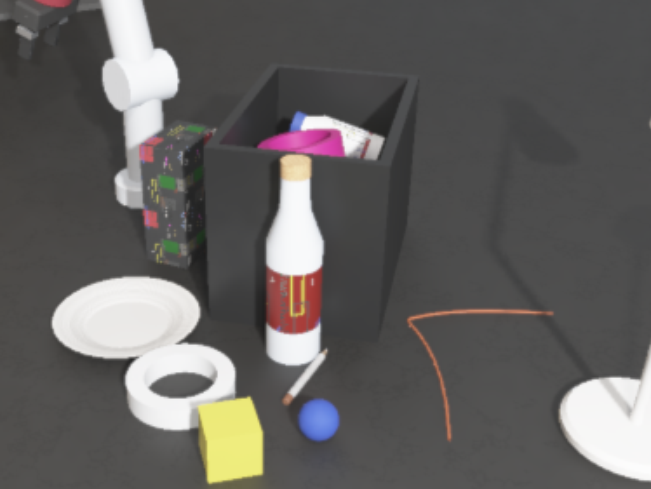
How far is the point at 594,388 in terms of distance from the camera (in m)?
0.937

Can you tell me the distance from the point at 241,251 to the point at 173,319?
0.122 m

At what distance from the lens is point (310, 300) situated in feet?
3.123

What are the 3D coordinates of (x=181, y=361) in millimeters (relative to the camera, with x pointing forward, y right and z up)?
(959, -155, -125)

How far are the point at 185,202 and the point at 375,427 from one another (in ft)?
1.272

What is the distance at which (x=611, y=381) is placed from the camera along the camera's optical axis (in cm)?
94.9

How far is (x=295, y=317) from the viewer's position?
95.5 centimetres

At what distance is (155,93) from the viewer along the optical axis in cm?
123.5

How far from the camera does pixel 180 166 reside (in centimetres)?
108.5

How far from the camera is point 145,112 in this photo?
1245mm

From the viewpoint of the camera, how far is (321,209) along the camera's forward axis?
3.145ft

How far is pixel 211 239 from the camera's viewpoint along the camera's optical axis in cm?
100.3

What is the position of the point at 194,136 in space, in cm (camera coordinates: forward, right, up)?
(112.2, -16.6, 13.6)

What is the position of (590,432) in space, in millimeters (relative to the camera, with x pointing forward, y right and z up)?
(877, 256, -181)
